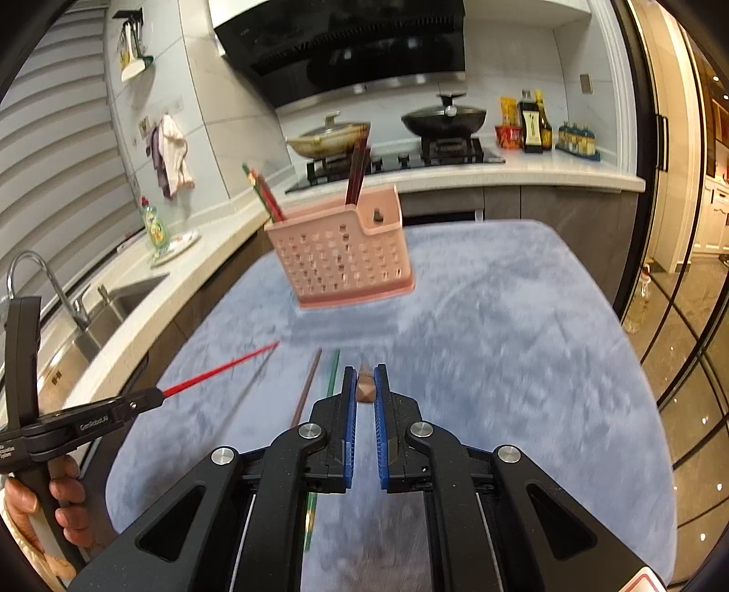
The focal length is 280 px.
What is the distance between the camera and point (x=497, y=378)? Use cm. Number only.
25.8
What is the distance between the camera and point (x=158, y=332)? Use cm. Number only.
43.8
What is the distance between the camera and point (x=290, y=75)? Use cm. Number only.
87.9
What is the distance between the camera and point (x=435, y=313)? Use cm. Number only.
35.8
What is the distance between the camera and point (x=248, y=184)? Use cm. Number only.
95.1
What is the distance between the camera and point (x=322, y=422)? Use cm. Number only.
8.1
